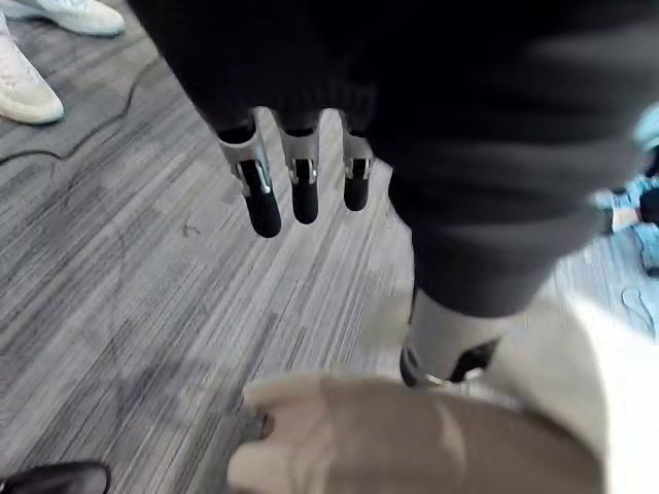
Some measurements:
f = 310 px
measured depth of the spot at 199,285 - 63.7 centimeters
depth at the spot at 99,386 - 50.0 centimeters
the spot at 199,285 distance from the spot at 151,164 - 31.7 centimeters
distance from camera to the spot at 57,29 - 77.3 centimeters
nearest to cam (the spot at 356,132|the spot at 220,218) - the spot at 356,132
